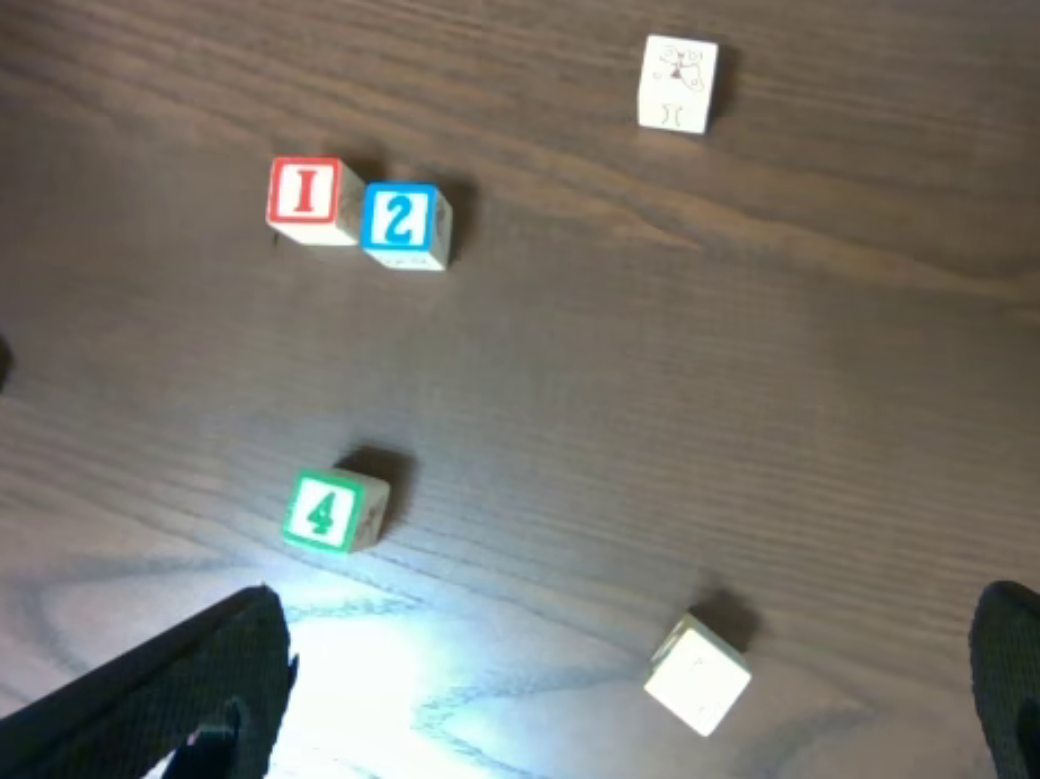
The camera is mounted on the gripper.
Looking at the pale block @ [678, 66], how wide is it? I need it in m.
0.030 meters
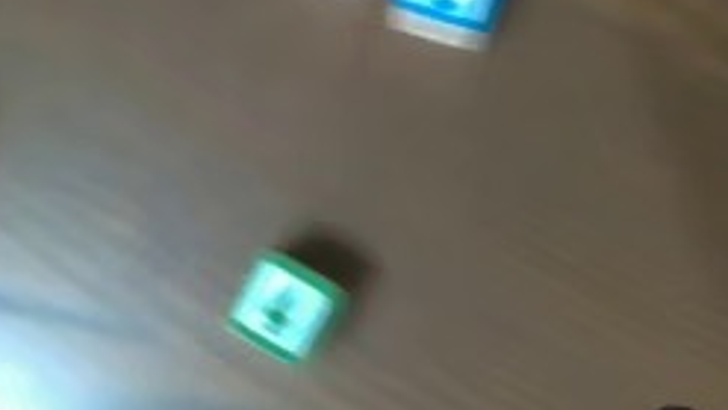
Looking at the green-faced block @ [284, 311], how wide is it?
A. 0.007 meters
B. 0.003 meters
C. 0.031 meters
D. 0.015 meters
C
